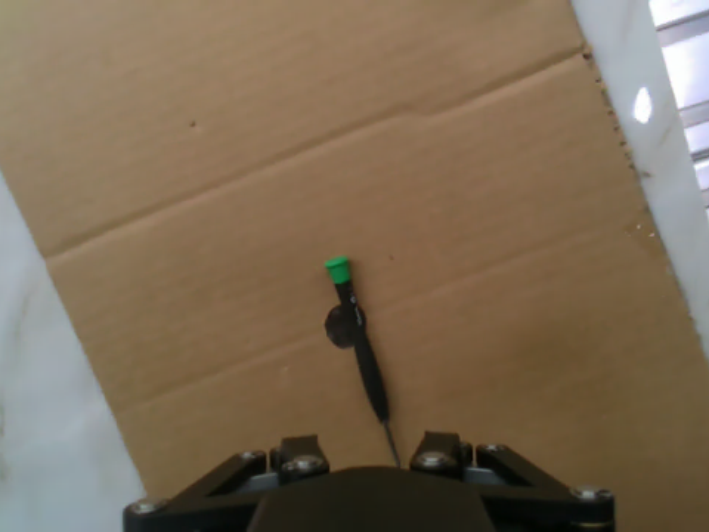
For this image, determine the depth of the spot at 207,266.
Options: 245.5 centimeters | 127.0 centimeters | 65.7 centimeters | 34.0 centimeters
34.0 centimeters
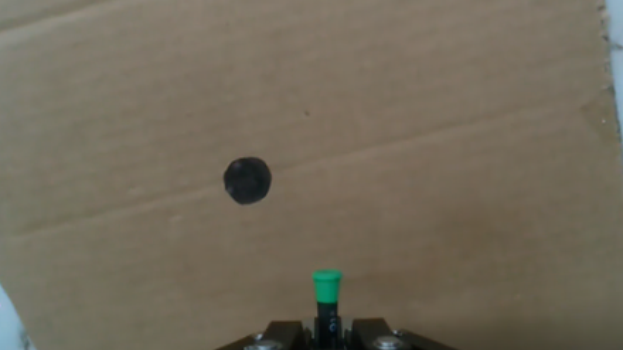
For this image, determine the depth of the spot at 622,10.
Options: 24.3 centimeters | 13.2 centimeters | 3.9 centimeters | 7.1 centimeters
24.3 centimeters
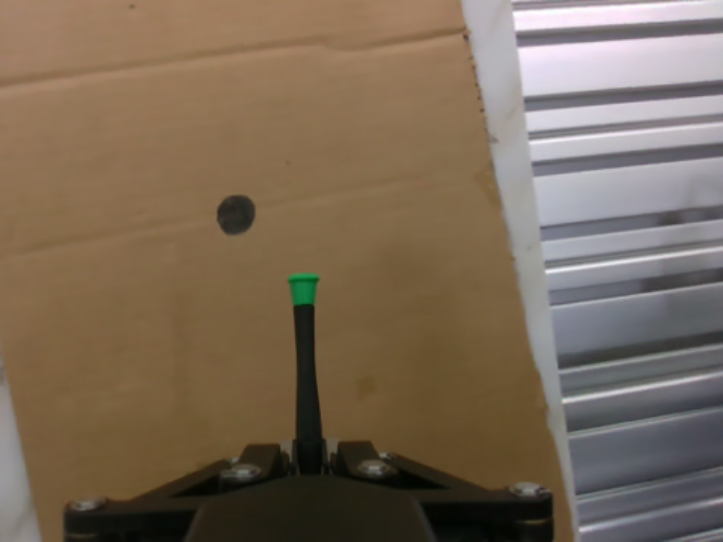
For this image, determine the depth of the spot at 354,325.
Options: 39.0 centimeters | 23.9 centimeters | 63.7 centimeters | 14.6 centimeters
39.0 centimeters
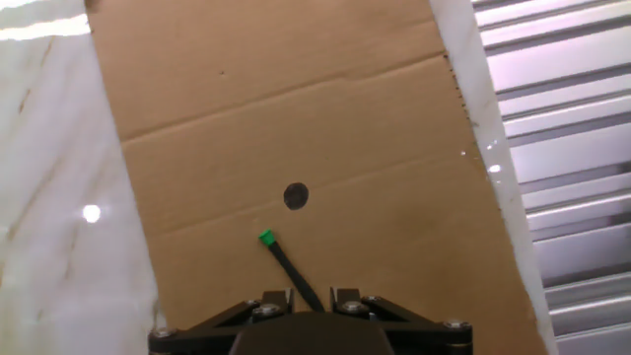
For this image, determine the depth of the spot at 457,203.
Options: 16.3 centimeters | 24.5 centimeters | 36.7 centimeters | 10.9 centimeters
36.7 centimeters
